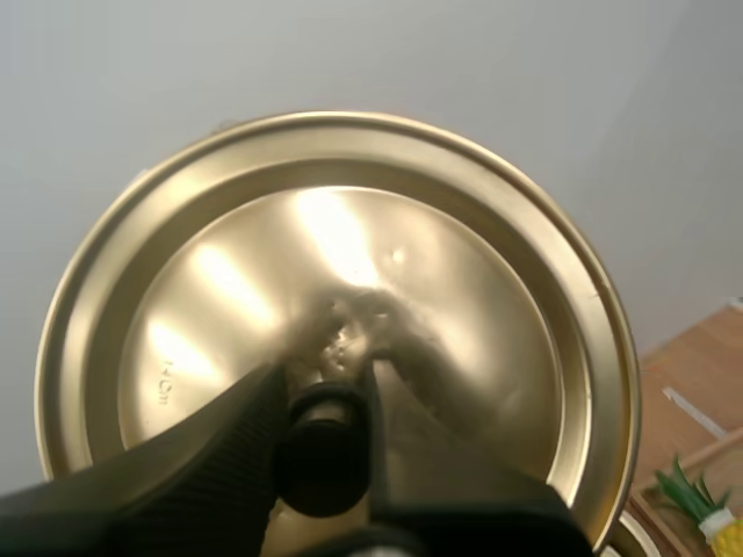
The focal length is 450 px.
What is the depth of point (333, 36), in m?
0.33
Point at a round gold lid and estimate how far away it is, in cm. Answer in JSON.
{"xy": [326, 243], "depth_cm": 14.3}
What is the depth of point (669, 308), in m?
0.59
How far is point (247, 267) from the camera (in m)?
0.14
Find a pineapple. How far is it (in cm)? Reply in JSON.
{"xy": [713, 516], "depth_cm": 40.6}
